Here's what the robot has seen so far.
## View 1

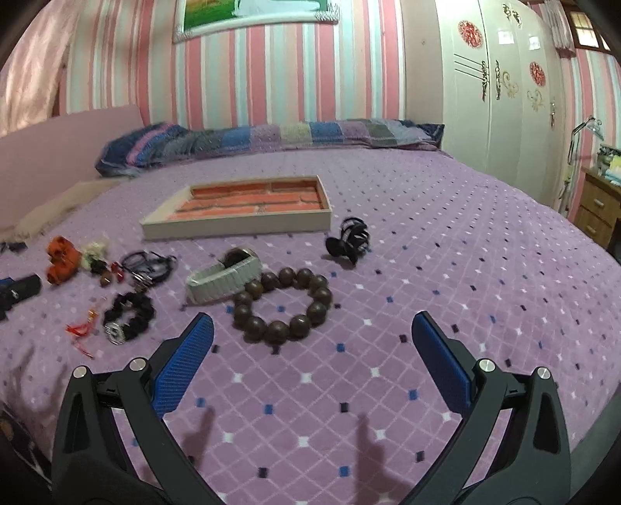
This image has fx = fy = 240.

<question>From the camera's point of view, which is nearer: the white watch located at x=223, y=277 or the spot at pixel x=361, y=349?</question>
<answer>the spot at pixel x=361, y=349</answer>
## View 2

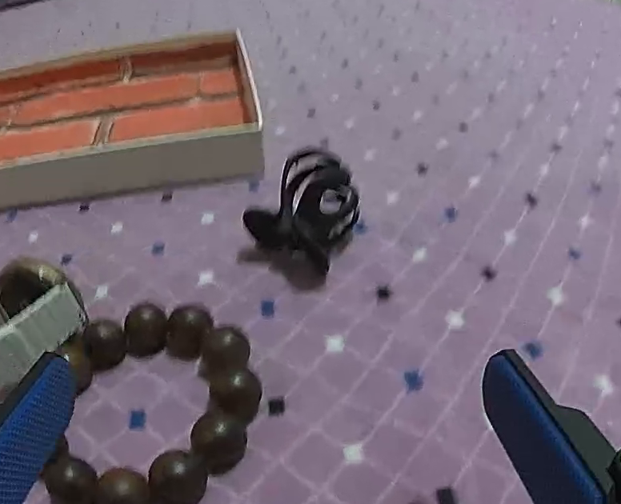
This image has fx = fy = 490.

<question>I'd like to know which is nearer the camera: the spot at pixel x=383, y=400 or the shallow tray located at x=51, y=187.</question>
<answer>the spot at pixel x=383, y=400</answer>
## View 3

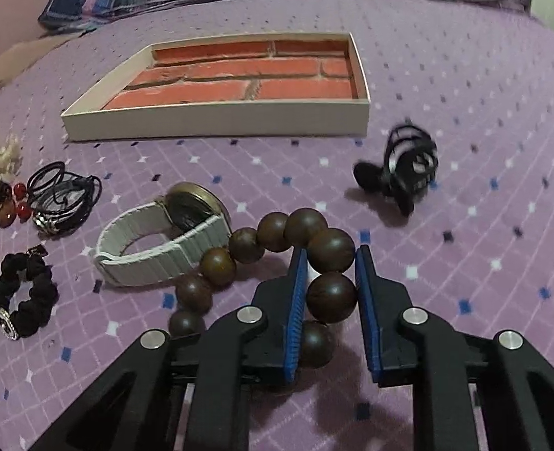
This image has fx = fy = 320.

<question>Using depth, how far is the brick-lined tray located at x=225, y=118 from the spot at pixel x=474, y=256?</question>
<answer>22.2 centimeters</answer>
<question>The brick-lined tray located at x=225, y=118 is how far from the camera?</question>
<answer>26.2 centimeters</answer>
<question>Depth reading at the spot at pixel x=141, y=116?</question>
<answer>27.0 centimeters</answer>
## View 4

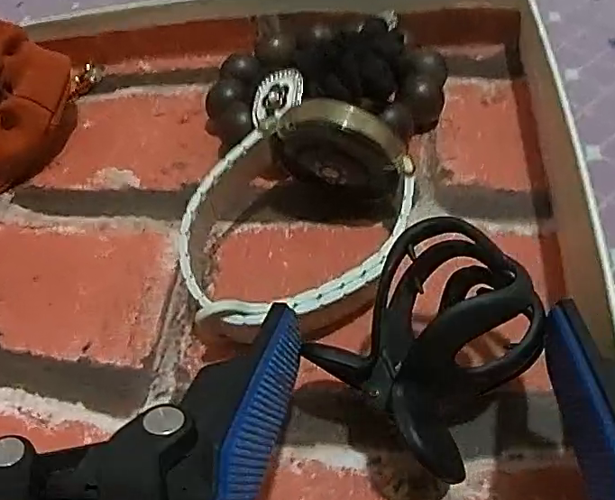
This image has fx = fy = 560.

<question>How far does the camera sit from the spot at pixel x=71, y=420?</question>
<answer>15.8 centimeters</answer>
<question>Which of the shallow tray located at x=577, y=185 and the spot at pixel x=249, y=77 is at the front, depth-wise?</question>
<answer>the shallow tray located at x=577, y=185</answer>
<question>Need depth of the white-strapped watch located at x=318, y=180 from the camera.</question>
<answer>18.3 centimeters</answer>
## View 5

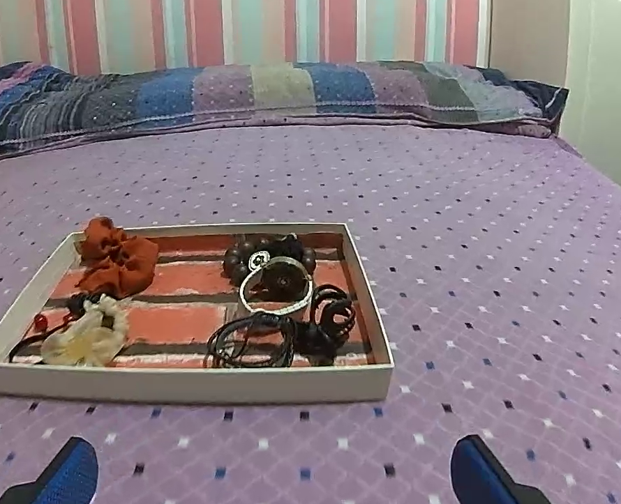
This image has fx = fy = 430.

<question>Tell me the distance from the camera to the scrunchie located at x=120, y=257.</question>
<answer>42.7 centimeters</answer>
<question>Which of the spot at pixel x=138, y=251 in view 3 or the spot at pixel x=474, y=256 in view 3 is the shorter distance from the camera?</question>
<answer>the spot at pixel x=474, y=256 in view 3</answer>
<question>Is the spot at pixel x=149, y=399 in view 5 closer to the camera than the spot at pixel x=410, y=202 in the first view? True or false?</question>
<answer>true</answer>
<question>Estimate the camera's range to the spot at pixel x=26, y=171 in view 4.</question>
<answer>23.0 centimeters</answer>
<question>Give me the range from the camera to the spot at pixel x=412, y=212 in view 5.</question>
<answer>61.0 centimeters</answer>
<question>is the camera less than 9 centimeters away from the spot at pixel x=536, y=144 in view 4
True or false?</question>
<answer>false</answer>
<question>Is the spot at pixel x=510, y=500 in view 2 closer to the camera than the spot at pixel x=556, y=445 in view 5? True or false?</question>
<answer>true</answer>
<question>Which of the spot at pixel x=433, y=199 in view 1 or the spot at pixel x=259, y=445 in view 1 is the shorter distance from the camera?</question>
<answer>the spot at pixel x=259, y=445 in view 1</answer>
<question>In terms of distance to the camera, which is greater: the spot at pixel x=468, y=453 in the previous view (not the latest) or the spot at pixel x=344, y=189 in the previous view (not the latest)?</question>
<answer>the spot at pixel x=344, y=189 in the previous view (not the latest)</answer>
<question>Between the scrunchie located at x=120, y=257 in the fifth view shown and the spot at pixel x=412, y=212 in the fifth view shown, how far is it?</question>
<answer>39.7 centimeters</answer>
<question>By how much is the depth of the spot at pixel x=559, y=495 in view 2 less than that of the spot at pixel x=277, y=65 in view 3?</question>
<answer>31.5 centimeters</answer>
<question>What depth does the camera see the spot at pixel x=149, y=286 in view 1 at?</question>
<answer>25.1 centimeters</answer>
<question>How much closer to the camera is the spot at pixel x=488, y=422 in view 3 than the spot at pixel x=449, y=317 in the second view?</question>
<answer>15.7 centimeters</answer>
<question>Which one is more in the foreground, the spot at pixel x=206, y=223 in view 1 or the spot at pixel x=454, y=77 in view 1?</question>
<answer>the spot at pixel x=206, y=223 in view 1</answer>
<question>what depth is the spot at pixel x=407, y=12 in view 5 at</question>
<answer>157.5 centimeters</answer>
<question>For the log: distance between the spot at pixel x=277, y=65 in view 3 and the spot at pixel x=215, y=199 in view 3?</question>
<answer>29.7 centimeters</answer>
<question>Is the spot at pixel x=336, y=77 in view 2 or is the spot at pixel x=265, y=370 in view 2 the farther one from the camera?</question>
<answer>the spot at pixel x=336, y=77 in view 2</answer>
